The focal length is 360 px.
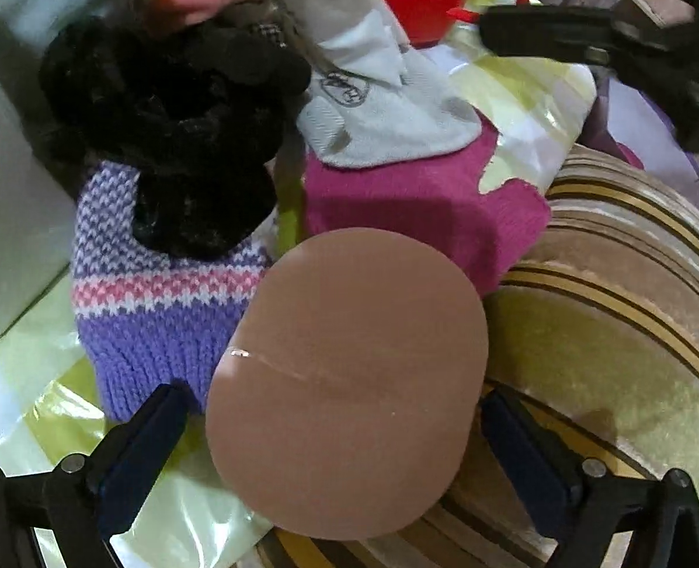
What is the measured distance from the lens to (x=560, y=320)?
0.13 m

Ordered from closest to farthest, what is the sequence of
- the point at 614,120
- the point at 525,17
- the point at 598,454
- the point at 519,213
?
the point at 525,17
the point at 598,454
the point at 519,213
the point at 614,120

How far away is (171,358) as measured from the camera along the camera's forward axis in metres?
0.10

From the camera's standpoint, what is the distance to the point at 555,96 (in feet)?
0.79

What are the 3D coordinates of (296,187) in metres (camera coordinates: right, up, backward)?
(-0.022, 0.041, -0.149)

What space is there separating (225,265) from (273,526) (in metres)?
0.10

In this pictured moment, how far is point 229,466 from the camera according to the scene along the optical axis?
0.278 feet

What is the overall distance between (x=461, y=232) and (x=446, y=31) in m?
0.17

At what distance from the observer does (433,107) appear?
0.523 ft

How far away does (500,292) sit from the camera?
0.505 feet

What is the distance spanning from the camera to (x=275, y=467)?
8.6cm

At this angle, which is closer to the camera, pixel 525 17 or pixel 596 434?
pixel 525 17

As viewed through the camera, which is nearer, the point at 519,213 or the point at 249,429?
the point at 249,429

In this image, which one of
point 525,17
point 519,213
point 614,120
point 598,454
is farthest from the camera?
point 614,120

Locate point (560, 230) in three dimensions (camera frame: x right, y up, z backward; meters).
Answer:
(0.111, 0.027, -0.164)

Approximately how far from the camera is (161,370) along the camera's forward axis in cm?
10.1

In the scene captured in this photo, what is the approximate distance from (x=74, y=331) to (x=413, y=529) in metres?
0.14

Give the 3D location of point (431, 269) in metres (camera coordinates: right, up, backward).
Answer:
(0.026, 0.004, -0.114)

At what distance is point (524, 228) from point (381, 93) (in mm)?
95

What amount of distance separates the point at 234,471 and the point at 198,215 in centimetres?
7.5

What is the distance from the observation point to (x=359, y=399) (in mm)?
96

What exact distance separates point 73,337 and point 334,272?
0.10 metres
